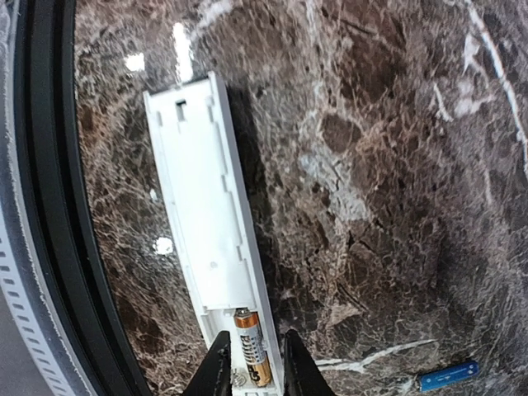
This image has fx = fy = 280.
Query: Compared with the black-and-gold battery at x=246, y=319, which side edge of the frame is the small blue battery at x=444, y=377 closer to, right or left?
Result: right
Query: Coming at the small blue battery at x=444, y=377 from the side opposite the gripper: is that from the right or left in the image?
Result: right
